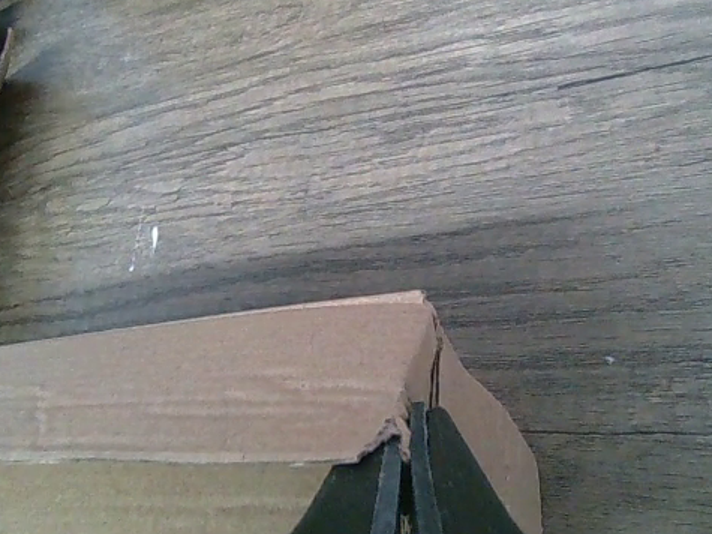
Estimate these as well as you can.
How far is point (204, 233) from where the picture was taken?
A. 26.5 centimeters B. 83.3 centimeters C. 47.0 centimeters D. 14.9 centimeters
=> A.
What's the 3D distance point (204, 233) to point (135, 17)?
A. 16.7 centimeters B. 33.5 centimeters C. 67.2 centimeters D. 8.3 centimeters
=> A.
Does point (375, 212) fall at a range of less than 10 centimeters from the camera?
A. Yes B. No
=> B.
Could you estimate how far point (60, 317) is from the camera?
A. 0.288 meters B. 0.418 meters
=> A.
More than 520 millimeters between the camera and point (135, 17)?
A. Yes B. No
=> B.
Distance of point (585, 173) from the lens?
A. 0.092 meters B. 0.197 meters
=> B.
